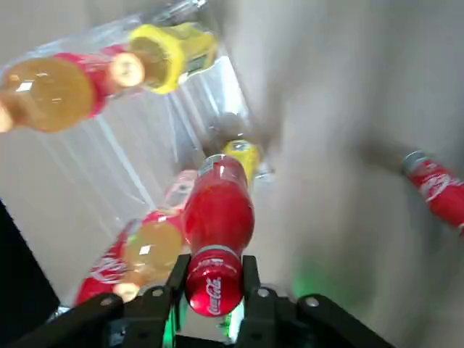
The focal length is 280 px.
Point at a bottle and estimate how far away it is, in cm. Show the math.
Position in the image: (218, 213)
Edges: (184, 234), (251, 236)
Apparent size = √((251 − 184)² + (236 − 234)²) = 67 px
Real size ≈ 4.3 cm
Depth = focal length × real size / apparent size = 280 × 4.3 / 67 = 18.0 cm
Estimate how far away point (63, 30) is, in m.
0.462
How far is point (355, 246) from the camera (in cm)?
56.7
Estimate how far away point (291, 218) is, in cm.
56.3
